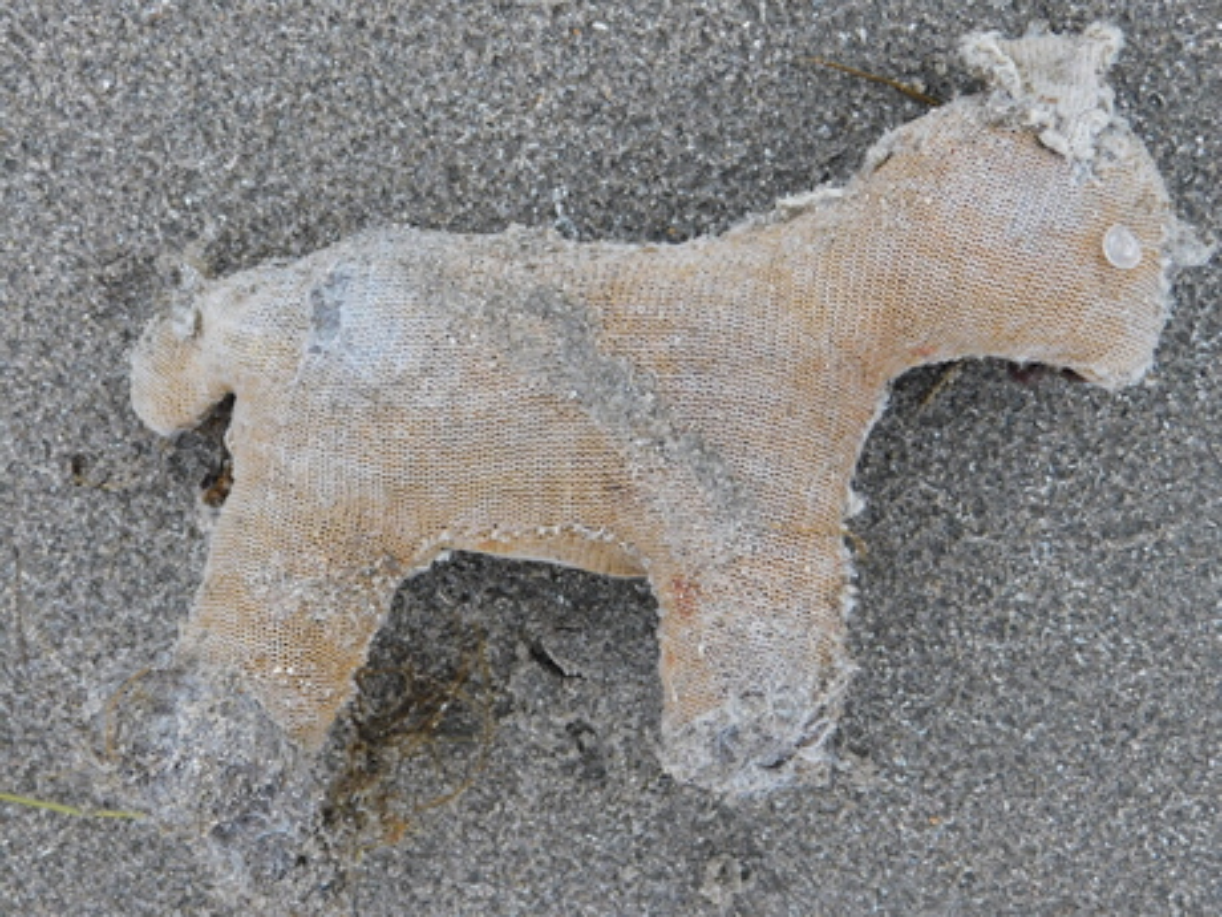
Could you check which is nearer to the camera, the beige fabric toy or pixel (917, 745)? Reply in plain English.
Of the beige fabric toy and pixel (917, 745), the lower depth value goes to the beige fabric toy.
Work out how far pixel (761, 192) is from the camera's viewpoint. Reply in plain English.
The z-distance from the camera to pixel (761, 192) is 278 mm.
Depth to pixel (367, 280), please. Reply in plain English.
The camera sees pixel (367, 280) at a depth of 241 mm.
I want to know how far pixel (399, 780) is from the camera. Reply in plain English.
The photo places pixel (399, 780) at a depth of 290 mm.
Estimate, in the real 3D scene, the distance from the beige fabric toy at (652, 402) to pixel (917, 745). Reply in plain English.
Measured in 3D, the distance from the beige fabric toy at (652, 402) to pixel (917, 745) is 91 mm.
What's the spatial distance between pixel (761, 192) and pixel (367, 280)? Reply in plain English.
Straight-line distance, pixel (761, 192) to pixel (367, 280): 73 mm.
